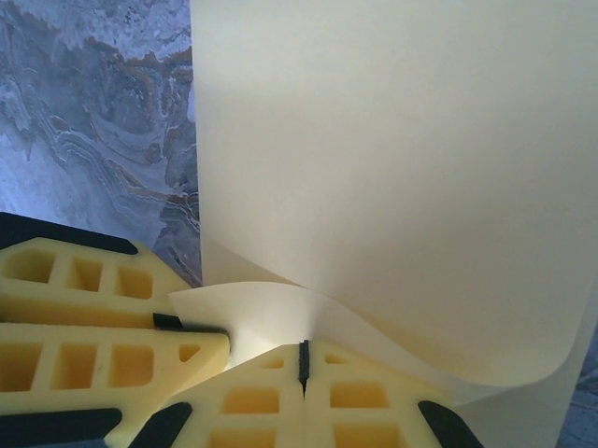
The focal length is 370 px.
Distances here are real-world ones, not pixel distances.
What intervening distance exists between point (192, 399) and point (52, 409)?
3.1cm

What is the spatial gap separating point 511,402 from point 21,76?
218 mm

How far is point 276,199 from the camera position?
0.093 metres

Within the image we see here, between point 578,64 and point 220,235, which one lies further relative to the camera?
point 220,235

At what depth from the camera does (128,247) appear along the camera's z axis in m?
0.111

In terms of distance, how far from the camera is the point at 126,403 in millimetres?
80

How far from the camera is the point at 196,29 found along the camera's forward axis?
3.88 inches

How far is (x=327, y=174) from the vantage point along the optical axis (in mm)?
83

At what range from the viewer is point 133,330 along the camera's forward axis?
0.092 m

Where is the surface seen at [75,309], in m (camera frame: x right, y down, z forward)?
(-0.056, 0.021, 0.090)

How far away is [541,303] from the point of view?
0.064 metres

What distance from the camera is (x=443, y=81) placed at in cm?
6.6

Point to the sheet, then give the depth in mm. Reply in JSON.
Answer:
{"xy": [392, 168], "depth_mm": 75}

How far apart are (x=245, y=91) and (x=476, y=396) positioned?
87 millimetres

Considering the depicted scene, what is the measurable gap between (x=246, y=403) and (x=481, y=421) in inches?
1.90

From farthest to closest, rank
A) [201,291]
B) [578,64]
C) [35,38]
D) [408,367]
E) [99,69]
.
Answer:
1. [35,38]
2. [99,69]
3. [201,291]
4. [408,367]
5. [578,64]

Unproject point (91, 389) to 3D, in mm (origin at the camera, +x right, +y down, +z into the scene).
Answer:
(-45, 36, 78)

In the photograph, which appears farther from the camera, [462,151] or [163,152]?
[163,152]
